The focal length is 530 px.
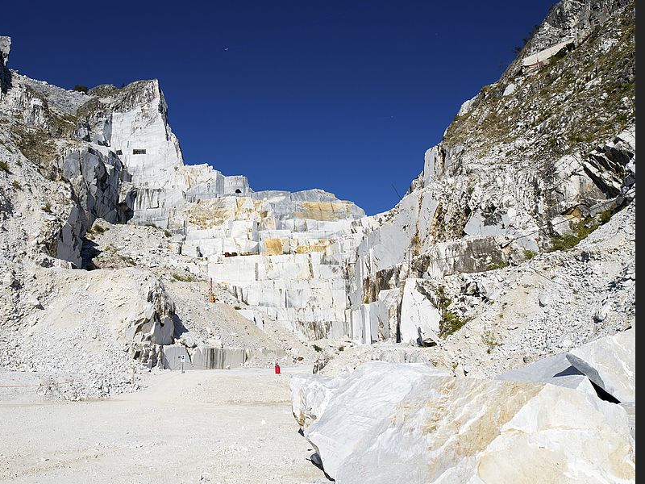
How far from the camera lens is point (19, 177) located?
37.4 m

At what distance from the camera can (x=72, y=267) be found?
37081mm

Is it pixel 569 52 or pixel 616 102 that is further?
pixel 569 52

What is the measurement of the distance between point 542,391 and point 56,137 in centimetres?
6021

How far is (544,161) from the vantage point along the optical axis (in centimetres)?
2776

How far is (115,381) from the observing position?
18.9 meters

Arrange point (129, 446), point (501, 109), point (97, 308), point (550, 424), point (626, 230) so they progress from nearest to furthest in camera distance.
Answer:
point (550, 424) → point (129, 446) → point (626, 230) → point (97, 308) → point (501, 109)

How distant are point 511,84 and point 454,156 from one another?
29.4ft

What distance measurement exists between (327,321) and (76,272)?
21700 mm

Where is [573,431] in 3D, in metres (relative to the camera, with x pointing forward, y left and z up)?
(4.37, -2.09, -1.58)

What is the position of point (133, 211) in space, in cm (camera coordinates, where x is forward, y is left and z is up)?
(6515, 2312, 370)

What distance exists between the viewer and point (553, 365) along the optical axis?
764cm

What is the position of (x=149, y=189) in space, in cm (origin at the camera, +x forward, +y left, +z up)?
(6682, 2170, 653)

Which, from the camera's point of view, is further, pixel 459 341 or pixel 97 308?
pixel 97 308

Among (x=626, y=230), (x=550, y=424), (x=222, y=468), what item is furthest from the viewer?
(x=626, y=230)

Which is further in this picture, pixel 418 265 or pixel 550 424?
pixel 418 265

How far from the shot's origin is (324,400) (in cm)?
778

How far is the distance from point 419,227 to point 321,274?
63.5 feet

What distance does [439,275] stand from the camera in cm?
2584

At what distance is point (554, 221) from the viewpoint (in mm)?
24523

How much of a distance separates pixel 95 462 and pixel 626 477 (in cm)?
688

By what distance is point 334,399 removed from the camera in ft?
24.9

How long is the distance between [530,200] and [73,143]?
47305 mm
